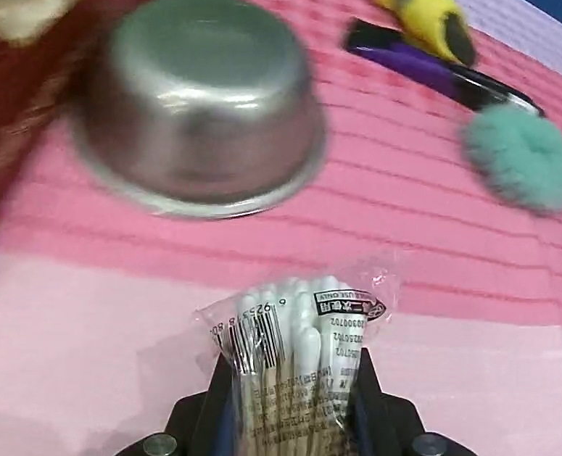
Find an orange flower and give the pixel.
Orange flower not found
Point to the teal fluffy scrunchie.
(520, 160)
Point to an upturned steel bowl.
(200, 103)
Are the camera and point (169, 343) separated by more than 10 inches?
No
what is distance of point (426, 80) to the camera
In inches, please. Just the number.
10.9
